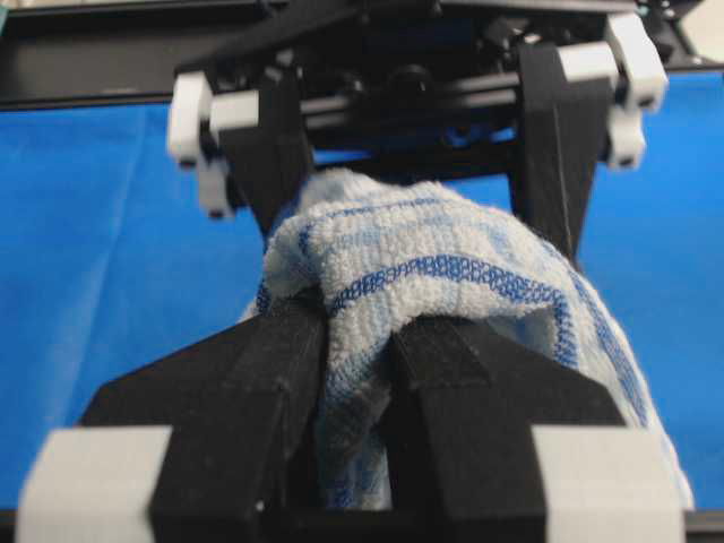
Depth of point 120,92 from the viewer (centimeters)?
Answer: Maybe 72.1 centimeters.
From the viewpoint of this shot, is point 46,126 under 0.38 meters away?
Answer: no
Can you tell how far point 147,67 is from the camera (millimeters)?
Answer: Roughly 757 millimeters.
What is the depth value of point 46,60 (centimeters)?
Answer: 78.0 centimeters from the camera.
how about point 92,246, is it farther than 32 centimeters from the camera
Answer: yes
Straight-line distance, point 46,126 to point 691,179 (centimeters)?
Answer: Roughly 57.7 centimeters in a straight line.
